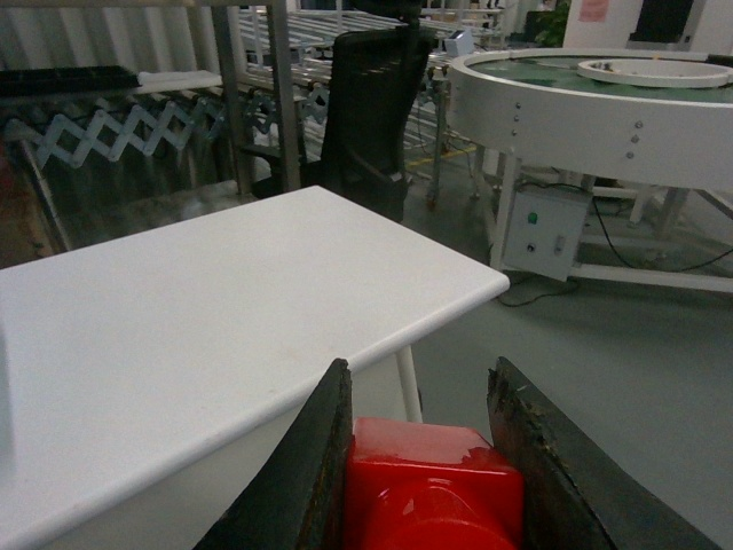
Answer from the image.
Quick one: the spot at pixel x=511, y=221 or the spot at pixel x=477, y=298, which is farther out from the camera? The spot at pixel x=511, y=221
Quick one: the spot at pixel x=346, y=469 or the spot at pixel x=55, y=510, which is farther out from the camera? The spot at pixel x=55, y=510
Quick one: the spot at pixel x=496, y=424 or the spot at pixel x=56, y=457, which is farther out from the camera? The spot at pixel x=56, y=457
